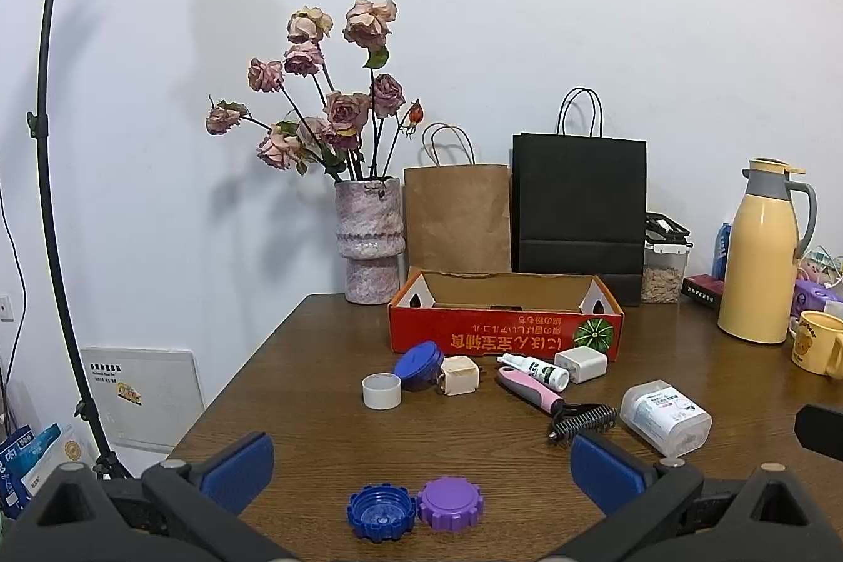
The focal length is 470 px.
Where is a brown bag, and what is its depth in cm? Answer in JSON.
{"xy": [455, 206], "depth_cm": 86.4}
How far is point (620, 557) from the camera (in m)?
0.062
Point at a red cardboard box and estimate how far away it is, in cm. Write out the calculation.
Pixel: (472, 313)
Edge pixels: (388, 310), (622, 319)
Size in the image = sqrt((622 - 388)**2 + (319 - 310)**2) = 234 px
Real size ~ 32.0 cm
Depth = focal length * real size / size in the image = 470 * 32.0 / 234 = 64.3 cm
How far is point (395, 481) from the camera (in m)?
0.393
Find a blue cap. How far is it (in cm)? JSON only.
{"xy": [382, 511], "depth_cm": 33.3}
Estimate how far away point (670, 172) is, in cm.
86.5
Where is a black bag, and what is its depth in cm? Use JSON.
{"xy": [580, 192], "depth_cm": 79.5}
